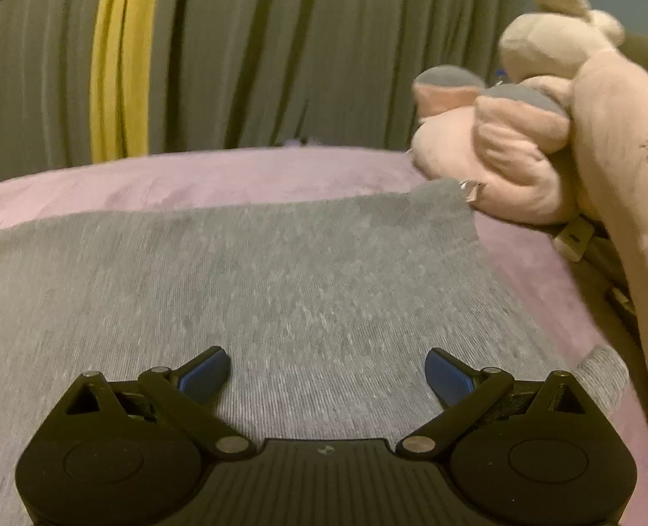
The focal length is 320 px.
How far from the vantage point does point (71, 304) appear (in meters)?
0.139

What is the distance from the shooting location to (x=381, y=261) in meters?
0.203

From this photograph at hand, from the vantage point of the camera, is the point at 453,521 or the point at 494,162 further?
the point at 494,162

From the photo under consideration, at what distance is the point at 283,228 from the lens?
0.225 metres

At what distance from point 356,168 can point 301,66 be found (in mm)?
894

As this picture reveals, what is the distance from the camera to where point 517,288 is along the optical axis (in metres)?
0.223

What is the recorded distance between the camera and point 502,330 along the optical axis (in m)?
0.160

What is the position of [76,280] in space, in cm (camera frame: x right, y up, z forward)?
(-15.4, -0.8, 15.2)

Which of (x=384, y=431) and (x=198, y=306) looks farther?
(x=198, y=306)

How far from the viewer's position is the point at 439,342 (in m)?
0.155

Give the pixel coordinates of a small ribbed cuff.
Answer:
(602, 376)

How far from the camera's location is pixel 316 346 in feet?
0.472

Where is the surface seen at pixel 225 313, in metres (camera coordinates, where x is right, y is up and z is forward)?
(-0.049, -0.025, 0.152)

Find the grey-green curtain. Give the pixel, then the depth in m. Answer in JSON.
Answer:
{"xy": [246, 66], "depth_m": 0.973}

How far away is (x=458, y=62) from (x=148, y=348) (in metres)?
1.394

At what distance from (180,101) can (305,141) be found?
1.699ft

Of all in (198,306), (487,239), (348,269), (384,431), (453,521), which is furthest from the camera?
(487,239)

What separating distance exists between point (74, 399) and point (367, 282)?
0.159m

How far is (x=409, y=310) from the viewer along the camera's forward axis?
0.562 ft
